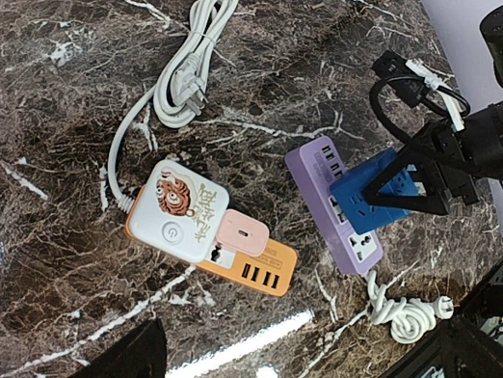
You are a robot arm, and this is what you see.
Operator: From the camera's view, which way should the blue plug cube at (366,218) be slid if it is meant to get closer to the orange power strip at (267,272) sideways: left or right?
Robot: Left
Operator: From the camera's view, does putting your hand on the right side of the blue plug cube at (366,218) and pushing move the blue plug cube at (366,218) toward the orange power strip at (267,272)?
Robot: Yes
